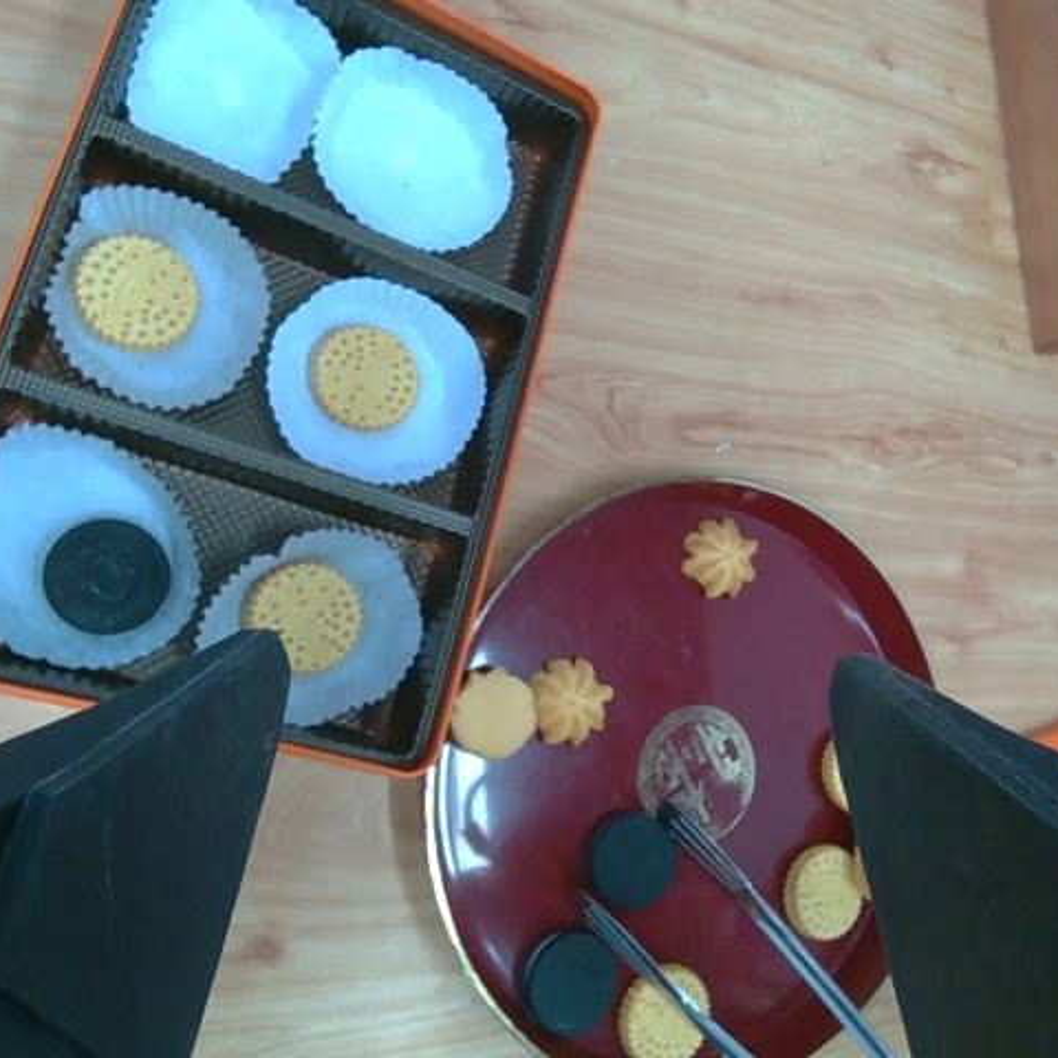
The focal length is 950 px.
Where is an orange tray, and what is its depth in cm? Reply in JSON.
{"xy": [545, 261], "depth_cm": 43.0}
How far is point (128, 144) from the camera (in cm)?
36.3
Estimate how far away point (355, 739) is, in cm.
40.2
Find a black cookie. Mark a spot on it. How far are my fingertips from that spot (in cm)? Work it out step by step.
Where the fingertips would meet: at (552, 657), depth: about 14.9 cm
Black cookie: at (631, 856), depth: about 46.0 cm
Forward = object depth - fingertip depth = 46.0 - 14.9 = 31.1 cm
Right of the fingertips: about 3.7 cm
Down from the fingertips: about 13.5 cm
Straight-line distance = sqrt(forward^2 + right^2 + down^2) = sqrt(31.1^2 + 3.7^2 + 13.5^2) = 34.1 cm
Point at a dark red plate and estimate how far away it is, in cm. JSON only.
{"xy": [774, 640], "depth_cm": 51.7}
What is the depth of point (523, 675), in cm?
45.3
